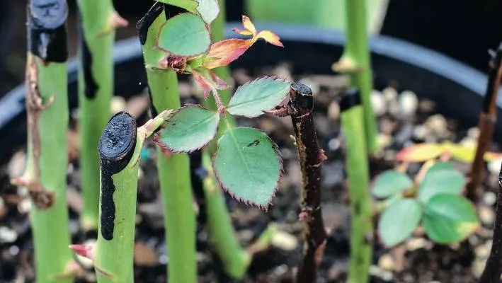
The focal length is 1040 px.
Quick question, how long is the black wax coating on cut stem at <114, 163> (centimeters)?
3.3 cm.
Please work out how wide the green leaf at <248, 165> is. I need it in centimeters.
1.8 cm.
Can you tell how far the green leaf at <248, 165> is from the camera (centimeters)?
27.6 cm.
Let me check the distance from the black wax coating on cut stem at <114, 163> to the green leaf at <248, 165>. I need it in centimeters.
3.5 cm.
